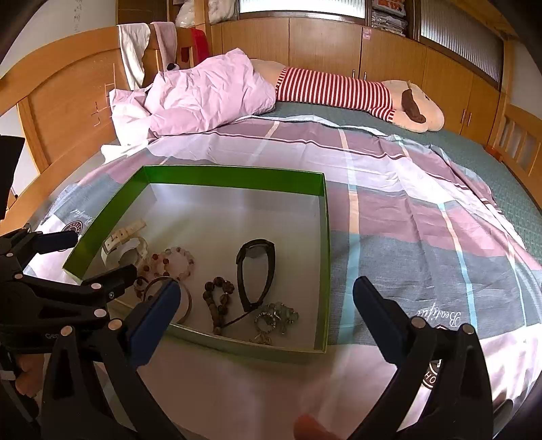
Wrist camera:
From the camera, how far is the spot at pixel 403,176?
36.7 cm
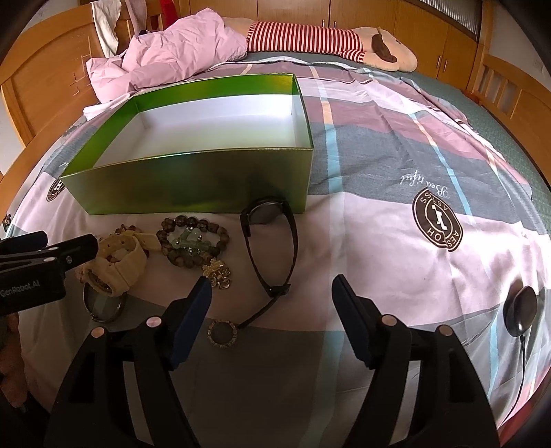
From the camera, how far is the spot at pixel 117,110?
22.5 cm
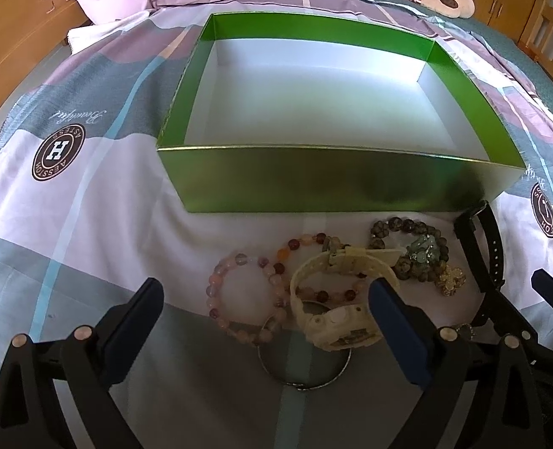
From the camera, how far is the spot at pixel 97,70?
25.0 cm
